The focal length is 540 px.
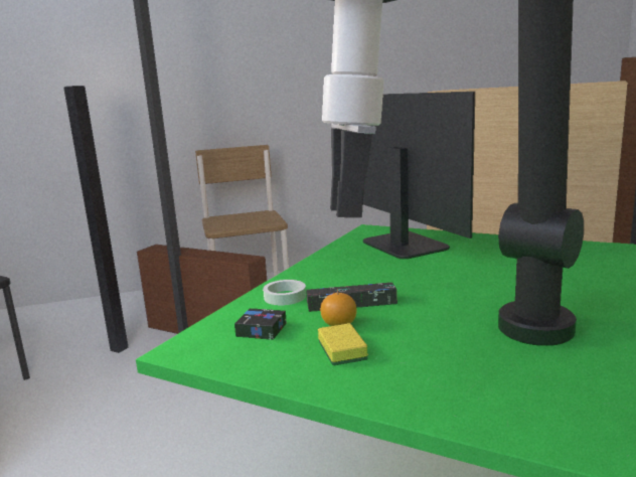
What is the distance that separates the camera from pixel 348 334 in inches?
37.13

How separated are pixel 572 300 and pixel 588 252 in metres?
0.35

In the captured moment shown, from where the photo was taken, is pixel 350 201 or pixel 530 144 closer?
pixel 350 201

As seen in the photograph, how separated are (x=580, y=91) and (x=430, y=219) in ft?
3.84

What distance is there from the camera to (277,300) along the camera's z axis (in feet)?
3.80

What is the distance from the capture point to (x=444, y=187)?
1.33 metres

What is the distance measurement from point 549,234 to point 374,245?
2.259 ft

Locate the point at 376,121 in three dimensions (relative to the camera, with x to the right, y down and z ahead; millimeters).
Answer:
(57, -113, 515)

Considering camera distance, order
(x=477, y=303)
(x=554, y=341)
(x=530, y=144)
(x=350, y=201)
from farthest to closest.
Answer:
1. (x=477, y=303)
2. (x=554, y=341)
3. (x=530, y=144)
4. (x=350, y=201)

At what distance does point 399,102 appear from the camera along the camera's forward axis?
56.64 inches

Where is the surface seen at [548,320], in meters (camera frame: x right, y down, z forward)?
(0.402, 0.143, 0.932)

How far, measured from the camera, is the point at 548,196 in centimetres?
86.9

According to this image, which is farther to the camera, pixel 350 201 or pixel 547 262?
pixel 547 262

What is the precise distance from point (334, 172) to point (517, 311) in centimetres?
56.3

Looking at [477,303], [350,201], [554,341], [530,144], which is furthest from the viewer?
[477,303]

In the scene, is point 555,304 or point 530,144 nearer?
point 530,144

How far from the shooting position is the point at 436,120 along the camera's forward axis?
4.306ft

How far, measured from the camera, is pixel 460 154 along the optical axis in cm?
125.5

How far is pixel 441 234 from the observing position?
5.323 feet

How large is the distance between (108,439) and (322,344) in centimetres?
130.4

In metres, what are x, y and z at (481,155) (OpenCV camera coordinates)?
(0.725, -0.368, 2.372)

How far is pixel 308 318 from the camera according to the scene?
42.74 inches

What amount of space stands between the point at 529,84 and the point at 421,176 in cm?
58.9
